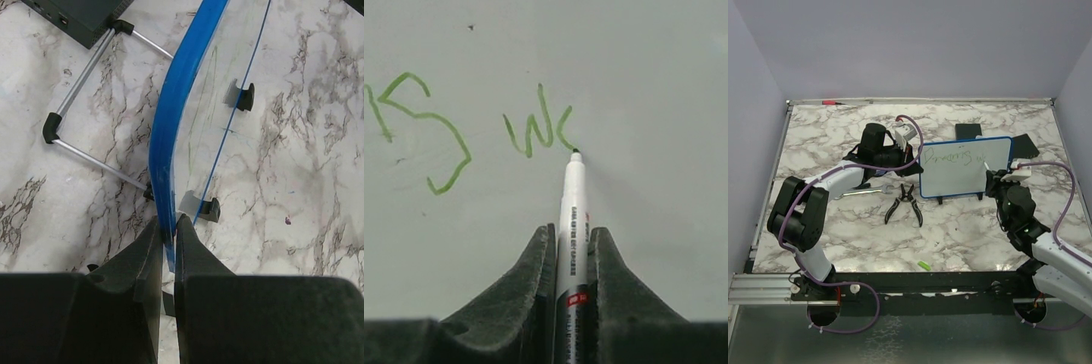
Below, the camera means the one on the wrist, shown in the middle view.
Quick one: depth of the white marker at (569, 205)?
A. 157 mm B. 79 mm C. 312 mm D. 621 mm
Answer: A. 157 mm
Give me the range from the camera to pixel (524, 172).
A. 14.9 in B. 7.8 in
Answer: B. 7.8 in
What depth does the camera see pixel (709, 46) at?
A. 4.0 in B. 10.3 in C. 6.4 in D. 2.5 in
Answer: C. 6.4 in
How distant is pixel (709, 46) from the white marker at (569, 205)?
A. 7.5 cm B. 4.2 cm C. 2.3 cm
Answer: A. 7.5 cm
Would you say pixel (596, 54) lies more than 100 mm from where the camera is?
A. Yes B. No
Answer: A. Yes
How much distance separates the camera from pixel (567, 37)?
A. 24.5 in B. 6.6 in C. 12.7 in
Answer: B. 6.6 in
